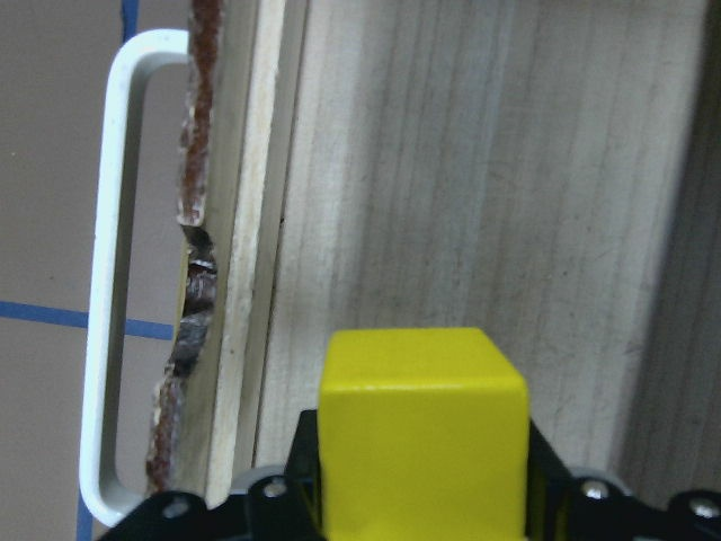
Tell me the distance from the viewpoint to the spot at x=362, y=158.
Answer:
7.8 in
How much distance separates the camera from the spot at x=694, y=85?
Answer:
7.7 in
Determine whether the spot at x=332, y=103 or the spot at x=69, y=351 is closer to the camera.
Answer:
the spot at x=332, y=103
Please tell me the depth of the spot at x=205, y=498 as seen from the camera.
Answer:
6.9 in
Estimate depth: the spot at x=126, y=259.
Answer:
6.9 in
Checking: how far is the spot at x=142, y=68 from my camera right now?
Answer:
6.4 in
